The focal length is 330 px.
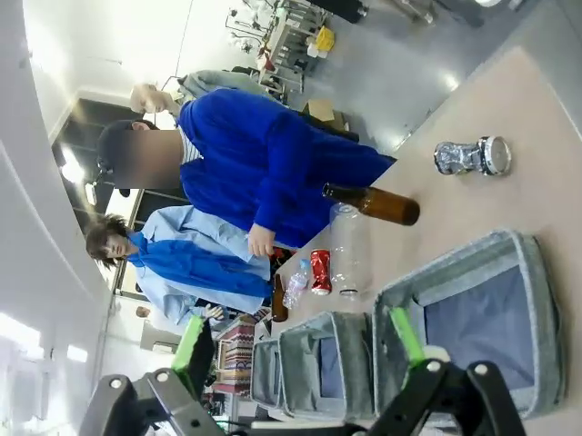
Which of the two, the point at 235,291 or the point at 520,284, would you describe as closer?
the point at 520,284

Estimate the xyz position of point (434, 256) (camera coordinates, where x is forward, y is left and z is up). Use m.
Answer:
(0.532, -0.246, -0.056)

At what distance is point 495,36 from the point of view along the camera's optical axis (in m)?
1.313

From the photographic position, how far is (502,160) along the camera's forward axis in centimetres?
39.5

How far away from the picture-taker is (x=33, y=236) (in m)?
2.324

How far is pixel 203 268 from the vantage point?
1.352 m

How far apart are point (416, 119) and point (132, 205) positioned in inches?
133.43

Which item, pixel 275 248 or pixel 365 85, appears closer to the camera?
pixel 275 248

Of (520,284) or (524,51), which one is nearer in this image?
(520,284)

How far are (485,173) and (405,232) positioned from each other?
0.232m

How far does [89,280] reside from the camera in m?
4.090

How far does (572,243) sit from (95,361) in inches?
225.19

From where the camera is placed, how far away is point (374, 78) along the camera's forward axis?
2552mm

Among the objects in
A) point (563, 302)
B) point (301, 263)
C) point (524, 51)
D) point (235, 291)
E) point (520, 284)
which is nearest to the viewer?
point (563, 302)

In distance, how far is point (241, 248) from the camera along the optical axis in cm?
136.7

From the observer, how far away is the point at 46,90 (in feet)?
9.511

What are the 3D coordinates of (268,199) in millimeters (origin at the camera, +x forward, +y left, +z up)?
(910, 63, 69)

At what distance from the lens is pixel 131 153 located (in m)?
0.873

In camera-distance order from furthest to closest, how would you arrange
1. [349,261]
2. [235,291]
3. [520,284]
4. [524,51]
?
[235,291] → [349,261] → [524,51] → [520,284]

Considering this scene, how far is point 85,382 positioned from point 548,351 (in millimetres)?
5234

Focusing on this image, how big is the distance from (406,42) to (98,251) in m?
2.449

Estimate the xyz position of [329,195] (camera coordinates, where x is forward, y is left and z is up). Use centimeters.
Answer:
(56.5, -6.6, 4.9)

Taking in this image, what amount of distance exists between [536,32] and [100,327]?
6327 mm
